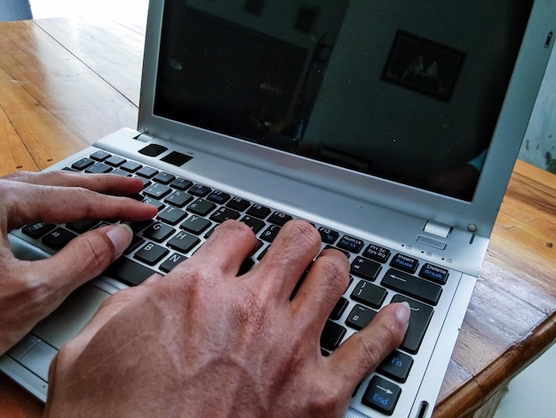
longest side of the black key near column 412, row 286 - 3.1 centimetres.
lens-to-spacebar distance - 41.0 centimetres.
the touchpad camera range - 39.0 centimetres.
